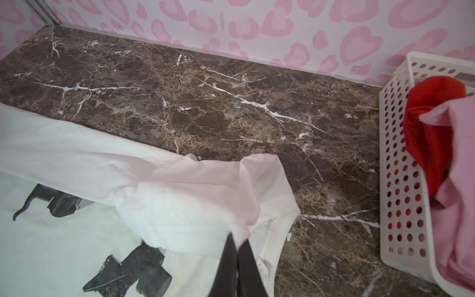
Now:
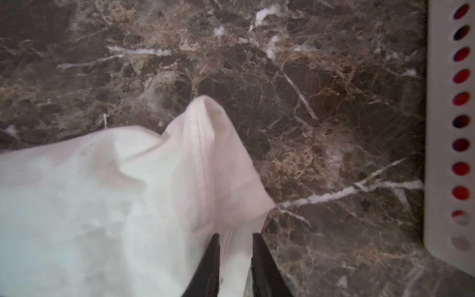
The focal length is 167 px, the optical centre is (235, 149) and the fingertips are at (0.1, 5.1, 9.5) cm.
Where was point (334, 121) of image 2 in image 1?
[331, 184]
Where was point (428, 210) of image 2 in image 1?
[381, 238]
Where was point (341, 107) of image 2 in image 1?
[336, 178]
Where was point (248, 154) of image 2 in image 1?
[290, 186]
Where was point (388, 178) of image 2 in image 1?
[360, 217]
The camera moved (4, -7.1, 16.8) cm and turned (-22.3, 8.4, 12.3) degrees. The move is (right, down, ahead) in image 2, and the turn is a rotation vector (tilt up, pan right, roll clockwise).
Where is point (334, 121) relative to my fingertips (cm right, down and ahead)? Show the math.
Match in image 1: (331, 184)
Lens distortion: small
Corrected for the turn = (331, 184) rotated by (22.3, -8.4, -12.3) degrees = (300, 101)
Shift in x = 300 - 334 = -34 px
Pixels from centre = 300 - 235 = 65 px
Depth = (focal length * move right - pixels from centre * move ahead) / shift = (167 * 4 - 65 * 16.8) / (-34) = (668 - 1092) / (-34) = -424 / (-34) = 12.5 cm
Right of the camera ~ 7.5 cm
Down from the camera ~ -1.9 cm
Offset = (right, down, depth) - fingertips = (7.5, -1.9, 12.5) - (0.1, 5.1, 9.5) = (7.4, -7.0, 3.0) cm
Would the fingertips close on that exact spot? no
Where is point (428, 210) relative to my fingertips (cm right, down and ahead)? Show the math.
Match in image 1: (381, 238)
Lens distortion: small
Corrected for the turn = (381, 238) rotated by (22.3, -8.4, -12.3) degrees = (340, 137)
Shift in x = 340 - 428 = -88 px
Pixels from centre = 340 - 235 = 105 px
Depth = (focal length * move right - pixels from centre * move ahead) / shift = (167 * 4 - 105 * 16.8) / (-88) = (668 - 1764) / (-88) = -1096 / (-88) = 12.5 cm
Right of the camera ~ 14.5 cm
Down from the camera ~ 4.3 cm
Offset = (right, down, depth) - fingertips = (14.5, 4.3, 12.5) - (0.1, 5.1, 9.5) = (14.4, -0.8, 3.0) cm
Would the fingertips close on that exact spot? no
